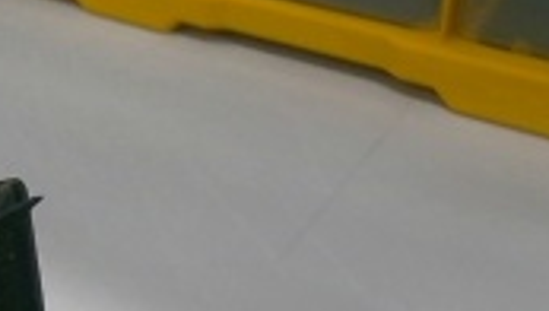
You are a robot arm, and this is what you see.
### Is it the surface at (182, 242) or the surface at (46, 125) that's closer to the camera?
The surface at (182, 242)

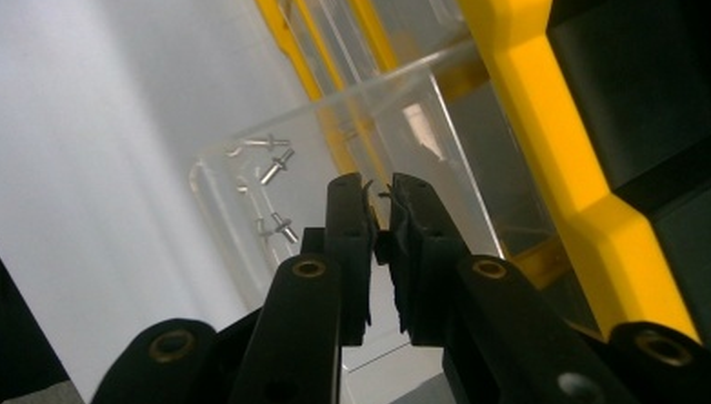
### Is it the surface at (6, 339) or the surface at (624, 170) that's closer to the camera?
The surface at (624, 170)

